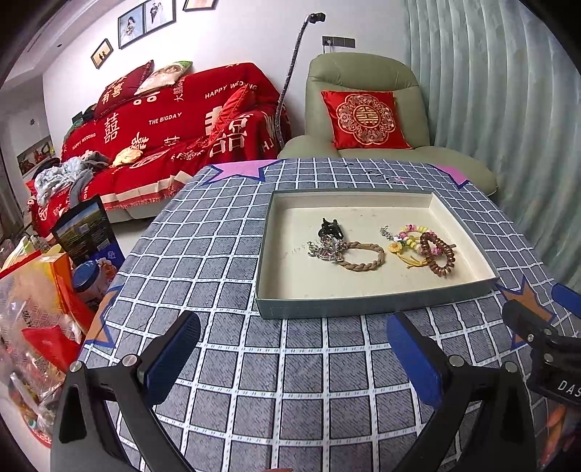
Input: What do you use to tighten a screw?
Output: A screwdriver
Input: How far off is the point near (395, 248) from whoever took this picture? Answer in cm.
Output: 27.0 cm
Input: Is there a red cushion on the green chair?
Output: Yes, there is.
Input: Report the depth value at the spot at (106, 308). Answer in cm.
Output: 21.9 cm
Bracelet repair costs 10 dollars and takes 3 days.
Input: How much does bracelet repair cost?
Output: 10 dollars
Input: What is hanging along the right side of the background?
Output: A pale grey-green curtain
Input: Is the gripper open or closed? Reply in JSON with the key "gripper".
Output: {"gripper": "open"}
